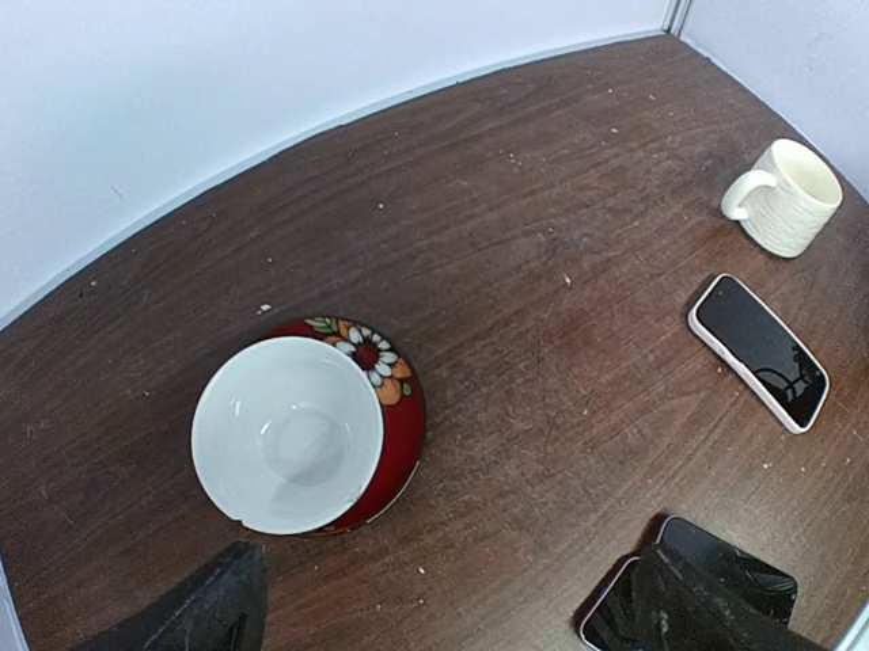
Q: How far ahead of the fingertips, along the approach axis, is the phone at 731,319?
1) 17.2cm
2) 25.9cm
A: 2
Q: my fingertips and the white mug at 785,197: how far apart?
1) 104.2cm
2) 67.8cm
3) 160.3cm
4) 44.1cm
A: 4
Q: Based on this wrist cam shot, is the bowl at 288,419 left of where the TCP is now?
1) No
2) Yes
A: 2
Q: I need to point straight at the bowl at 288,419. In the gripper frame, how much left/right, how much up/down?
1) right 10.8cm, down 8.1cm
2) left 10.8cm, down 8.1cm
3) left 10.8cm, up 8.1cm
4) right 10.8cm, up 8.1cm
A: 2
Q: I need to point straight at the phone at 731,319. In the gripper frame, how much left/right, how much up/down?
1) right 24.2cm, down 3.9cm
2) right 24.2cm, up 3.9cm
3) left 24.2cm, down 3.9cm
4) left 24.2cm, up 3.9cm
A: 1
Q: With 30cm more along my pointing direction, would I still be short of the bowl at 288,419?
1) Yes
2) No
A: 2
